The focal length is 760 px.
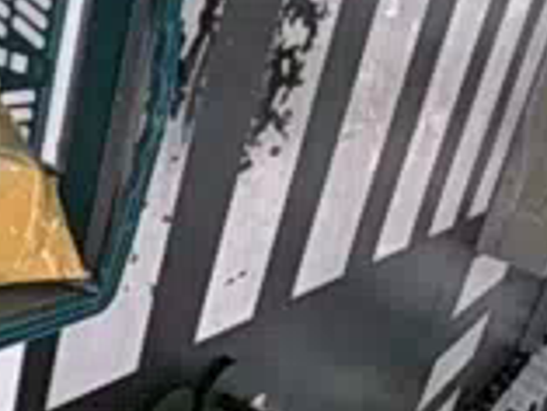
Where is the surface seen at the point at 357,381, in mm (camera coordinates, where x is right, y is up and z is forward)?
(482, -1064, 4707)

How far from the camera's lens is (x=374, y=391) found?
203.56 inches

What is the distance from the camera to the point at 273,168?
264.0 centimetres

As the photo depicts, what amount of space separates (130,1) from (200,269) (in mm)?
2133

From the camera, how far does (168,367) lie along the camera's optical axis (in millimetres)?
2485

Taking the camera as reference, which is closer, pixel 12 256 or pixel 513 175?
pixel 12 256

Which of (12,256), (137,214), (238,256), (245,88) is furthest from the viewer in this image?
(238,256)

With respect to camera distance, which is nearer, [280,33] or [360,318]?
[280,33]

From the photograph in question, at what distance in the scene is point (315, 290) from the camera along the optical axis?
346.4 centimetres

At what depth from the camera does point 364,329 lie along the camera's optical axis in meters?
4.39

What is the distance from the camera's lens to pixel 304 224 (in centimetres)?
307.1

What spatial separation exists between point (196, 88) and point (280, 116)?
0.55 meters

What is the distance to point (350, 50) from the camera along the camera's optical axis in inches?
112.13

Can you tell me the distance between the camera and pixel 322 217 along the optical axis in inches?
126.08

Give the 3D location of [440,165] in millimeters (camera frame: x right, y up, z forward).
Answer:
(911, 222, 4516)

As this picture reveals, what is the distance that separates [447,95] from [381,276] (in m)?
1.02

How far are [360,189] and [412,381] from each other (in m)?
3.14

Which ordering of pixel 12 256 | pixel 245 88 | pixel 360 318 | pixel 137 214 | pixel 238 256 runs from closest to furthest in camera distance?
1. pixel 12 256
2. pixel 137 214
3. pixel 245 88
4. pixel 238 256
5. pixel 360 318

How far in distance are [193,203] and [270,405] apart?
1.58 metres

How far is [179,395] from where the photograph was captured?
2538mm

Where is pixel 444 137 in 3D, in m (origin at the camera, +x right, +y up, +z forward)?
(0.902, 0.368, 4.386)

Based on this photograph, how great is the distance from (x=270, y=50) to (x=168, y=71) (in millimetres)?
2053
